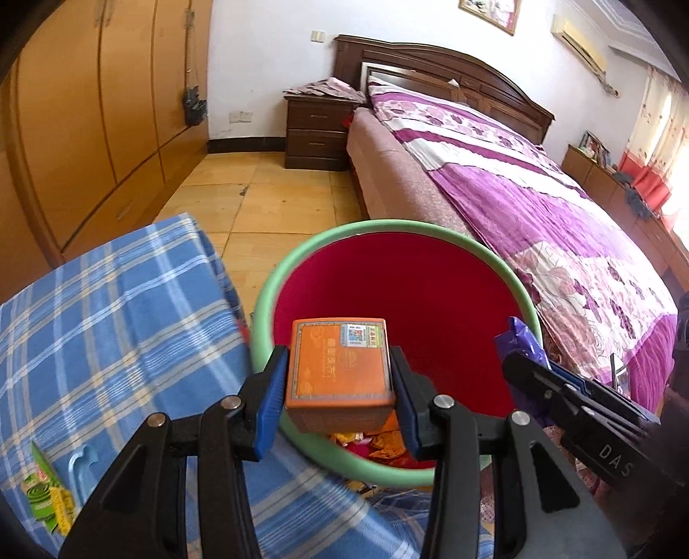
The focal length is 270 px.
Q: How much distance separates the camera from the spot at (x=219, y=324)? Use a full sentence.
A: Seen from the camera, the spot at (x=219, y=324) lies at a depth of 197 mm.
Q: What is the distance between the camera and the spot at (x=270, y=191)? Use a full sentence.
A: In this image, the depth of the spot at (x=270, y=191) is roughly 1425 mm.
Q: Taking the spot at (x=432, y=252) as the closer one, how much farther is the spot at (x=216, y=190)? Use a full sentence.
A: Seen from the camera, the spot at (x=216, y=190) lies further off than the spot at (x=432, y=252) by about 1102 mm.
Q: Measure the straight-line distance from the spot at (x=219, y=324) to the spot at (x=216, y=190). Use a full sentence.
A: A string stretched from the spot at (x=219, y=324) to the spot at (x=216, y=190) would measure 1466 mm.
